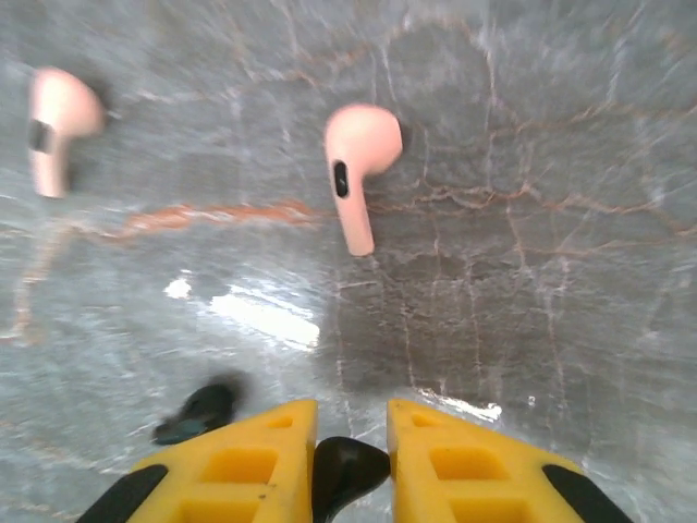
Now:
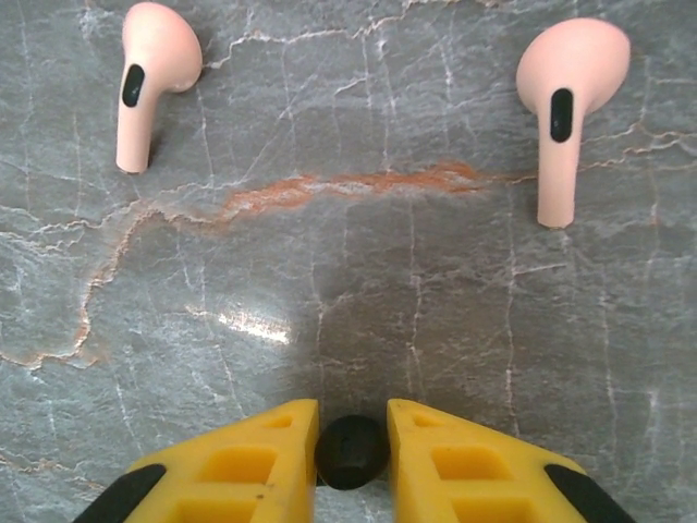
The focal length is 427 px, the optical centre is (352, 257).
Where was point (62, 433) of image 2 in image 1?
[9, 398]
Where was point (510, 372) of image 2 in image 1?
[340, 361]
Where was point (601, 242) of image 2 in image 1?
[400, 266]
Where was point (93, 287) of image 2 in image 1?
[28, 283]
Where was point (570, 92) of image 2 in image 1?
[343, 163]
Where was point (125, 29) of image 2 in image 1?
[34, 91]
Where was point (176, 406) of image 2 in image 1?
[97, 380]
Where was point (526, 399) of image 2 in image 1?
[353, 382]
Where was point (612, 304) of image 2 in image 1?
[410, 313]
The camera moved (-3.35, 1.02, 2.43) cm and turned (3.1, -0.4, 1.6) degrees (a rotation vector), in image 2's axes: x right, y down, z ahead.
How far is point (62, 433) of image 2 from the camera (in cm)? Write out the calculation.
Same point in image 1: (9, 398)
Lens distortion: small
Corrected for the turn = (9, 398) rotated by (-3.1, 0.4, -1.6) degrees = (11, 433)
Parallax in x = 11 - 62 = -51 px
Pixels from centre = 11 - 352 = -341 px
Depth = (focal length * move right - pixels from centre * move ahead) / parallax = (427 * (-3.35) - (-341) * 2.43) / (-51) = (-1430.45 - (-828.63)) / (-51) = -601.82 / (-51) = 11.8 cm
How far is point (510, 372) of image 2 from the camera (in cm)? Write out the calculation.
Same point in image 1: (340, 361)
Lens distortion: small
Corrected for the turn = (340, 361) rotated by (-3.1, 0.4, -1.6) degrees = (346, 386)
Parallax in x = 346 - 510 = -164 px
Pixels from centre = 346 - 352 = -6 px
Depth = (focal length * move right - pixels from centre * move ahead) / parallax = (427 * (-3.35) - (-6) * 2.43) / (-164) = (-1430.45 - (-14.58)) / (-164) = -1415.87 / (-164) = 8.6 cm
